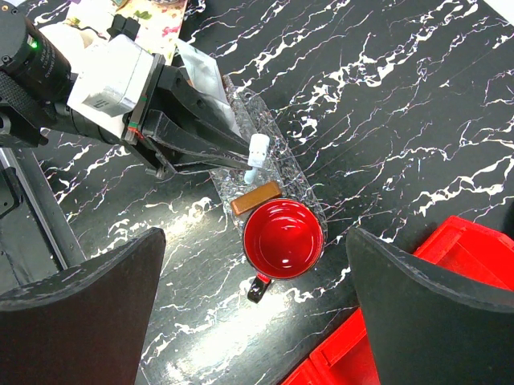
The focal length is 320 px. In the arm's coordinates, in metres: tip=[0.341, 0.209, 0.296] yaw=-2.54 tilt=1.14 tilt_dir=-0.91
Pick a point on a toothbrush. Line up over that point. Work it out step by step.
Toothbrush: pixel (255, 151)
Where the gripper would land: (283, 263)
Error right in the image ≈ -0.019 m
Error up in the image ≈ 0.103 m
Image right, in the arm's axes = (cos(yaw), sin(yaw)) = (cos(-2.54), sin(-2.54)) = (-0.824, -0.566)
Image up, in the arm's axes = (-sin(yaw), cos(yaw)) = (0.566, -0.824)
Move = error right × image right + error up × image up = -0.019 × (-0.824, -0.566) + 0.103 × (0.566, -0.824) = (0.074, -0.074) m
New position = tip + move = (0.341, 0.209) + (0.074, -0.074) = (0.415, 0.135) m
Distance to move = √(0.074² + (-0.074)²) = 0.105 m
Lined up to begin with (within 0.02 m)? 0.105 ≥ 0.02, so no
